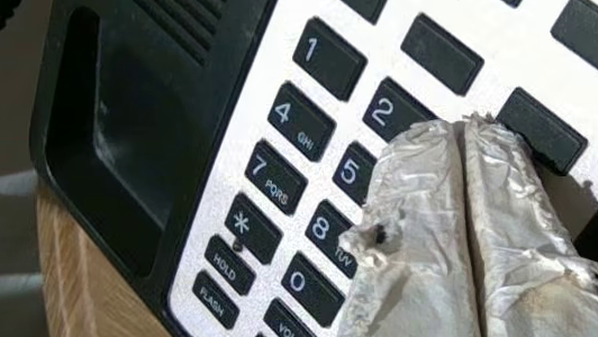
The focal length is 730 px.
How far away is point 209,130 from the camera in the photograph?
0.570 ft

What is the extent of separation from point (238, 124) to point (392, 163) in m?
0.062

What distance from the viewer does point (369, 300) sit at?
8.7cm

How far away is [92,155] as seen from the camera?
22.0 centimetres

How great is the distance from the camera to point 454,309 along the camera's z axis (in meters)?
0.083

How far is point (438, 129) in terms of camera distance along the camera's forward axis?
12.0cm

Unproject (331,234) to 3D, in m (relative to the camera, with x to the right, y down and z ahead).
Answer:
(0.007, 0.014, 0.152)

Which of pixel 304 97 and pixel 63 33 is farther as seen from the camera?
pixel 63 33

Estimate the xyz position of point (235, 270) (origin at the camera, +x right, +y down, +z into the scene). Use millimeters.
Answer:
(-15, 24, 173)

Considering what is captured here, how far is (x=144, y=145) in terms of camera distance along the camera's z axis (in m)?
0.202

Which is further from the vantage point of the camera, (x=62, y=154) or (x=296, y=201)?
(x=62, y=154)

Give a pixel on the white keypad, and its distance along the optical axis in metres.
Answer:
(304,151), 0.154 metres

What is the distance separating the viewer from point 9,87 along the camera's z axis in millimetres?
603

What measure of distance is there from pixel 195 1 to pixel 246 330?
78 mm

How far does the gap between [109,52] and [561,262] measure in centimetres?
14.6

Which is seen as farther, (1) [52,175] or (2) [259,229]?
(1) [52,175]

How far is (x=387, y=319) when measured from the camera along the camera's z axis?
0.275ft

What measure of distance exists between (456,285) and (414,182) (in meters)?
0.022
